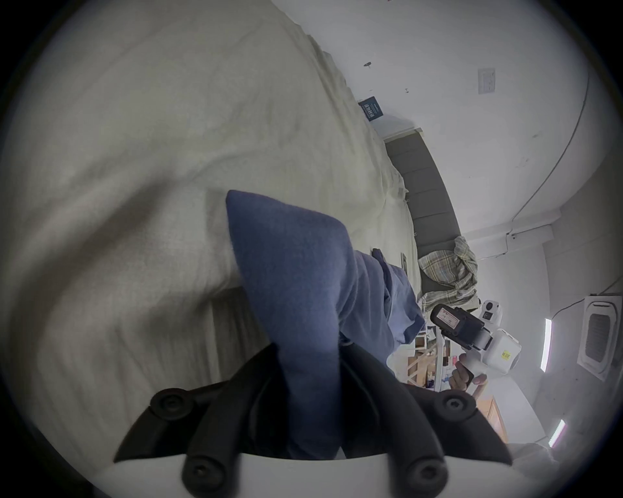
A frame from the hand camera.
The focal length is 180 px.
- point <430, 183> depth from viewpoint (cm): 89
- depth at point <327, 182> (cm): 19
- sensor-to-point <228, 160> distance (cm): 9
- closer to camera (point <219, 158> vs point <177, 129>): point <177, 129>
